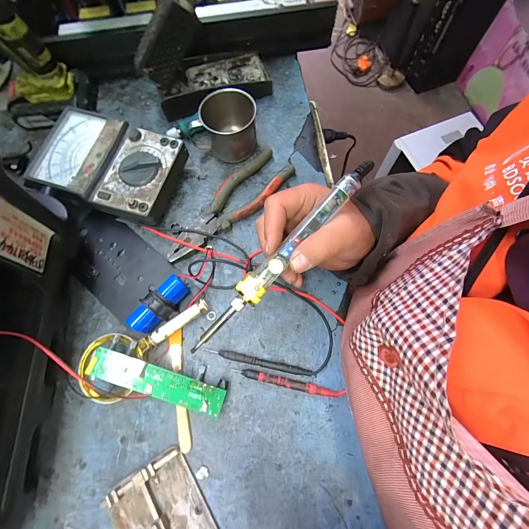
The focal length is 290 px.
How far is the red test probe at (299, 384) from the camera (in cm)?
30.2
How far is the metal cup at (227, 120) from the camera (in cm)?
37.4
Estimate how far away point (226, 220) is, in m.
0.355
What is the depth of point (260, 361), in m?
0.306
